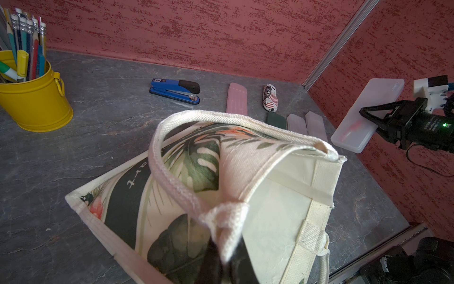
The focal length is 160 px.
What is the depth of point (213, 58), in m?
0.668
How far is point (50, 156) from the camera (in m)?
0.319
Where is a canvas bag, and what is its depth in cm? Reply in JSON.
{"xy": [243, 175], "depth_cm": 8.6}
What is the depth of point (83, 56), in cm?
49.7
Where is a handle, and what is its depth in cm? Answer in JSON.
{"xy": [55, 74], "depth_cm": 31.2}
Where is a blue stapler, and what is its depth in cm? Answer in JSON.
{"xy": [180, 90], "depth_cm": 50.3}
